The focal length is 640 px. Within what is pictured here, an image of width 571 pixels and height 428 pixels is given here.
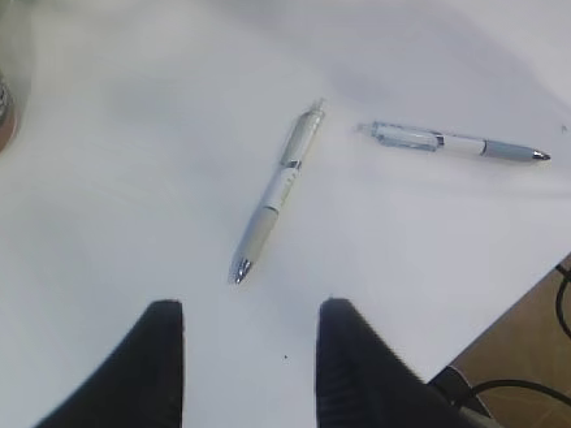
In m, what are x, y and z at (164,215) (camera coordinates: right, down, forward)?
(-0.080, 0.001, 0.418)

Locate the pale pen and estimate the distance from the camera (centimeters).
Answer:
(276, 194), 43.1 centimeters

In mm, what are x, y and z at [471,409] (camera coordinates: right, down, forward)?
(277, 291, 1007)

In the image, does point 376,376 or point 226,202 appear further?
point 226,202

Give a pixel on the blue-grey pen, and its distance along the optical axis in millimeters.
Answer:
[453, 142], 480 millimeters

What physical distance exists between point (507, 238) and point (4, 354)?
13.66 inches

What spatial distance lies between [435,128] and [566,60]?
137 millimetres

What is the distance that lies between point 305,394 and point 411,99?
22.9 centimetres

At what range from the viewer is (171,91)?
0.44 m

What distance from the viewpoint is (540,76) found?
0.52 metres

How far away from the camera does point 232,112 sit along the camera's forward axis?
448 millimetres

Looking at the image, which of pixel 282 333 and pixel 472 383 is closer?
pixel 282 333

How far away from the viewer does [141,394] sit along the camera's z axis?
8.5 cm

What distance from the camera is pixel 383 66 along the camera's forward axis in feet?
1.60

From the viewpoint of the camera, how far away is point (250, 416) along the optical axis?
40.1 cm

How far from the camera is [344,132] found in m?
0.47

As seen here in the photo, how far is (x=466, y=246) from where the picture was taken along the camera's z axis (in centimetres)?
46.7

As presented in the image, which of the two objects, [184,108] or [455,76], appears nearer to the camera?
[184,108]

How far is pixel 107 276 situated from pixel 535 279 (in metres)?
0.30
